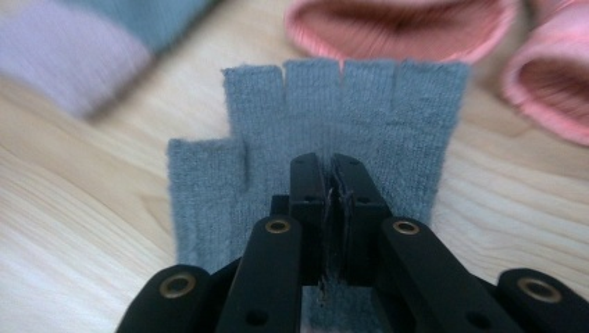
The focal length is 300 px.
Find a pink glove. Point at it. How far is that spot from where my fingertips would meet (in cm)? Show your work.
Where the fingertips would meet: at (317, 189), depth ≈ 11.2 cm
Pink glove: at (438, 31), depth ≈ 14.0 cm
Ahead = object depth − fingertip depth = 14.0 − 11.2 = 2.8 cm
Right of the fingertips ≈ 5.9 cm
Down from the fingertips ≈ -7.2 cm
Distance = √(ahead² + right² + down²) = √(2.8² + 5.9² + (-7.2)²) = 9.7 cm
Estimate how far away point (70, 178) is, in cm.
14.2
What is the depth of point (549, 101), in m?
0.148
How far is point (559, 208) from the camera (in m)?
0.140
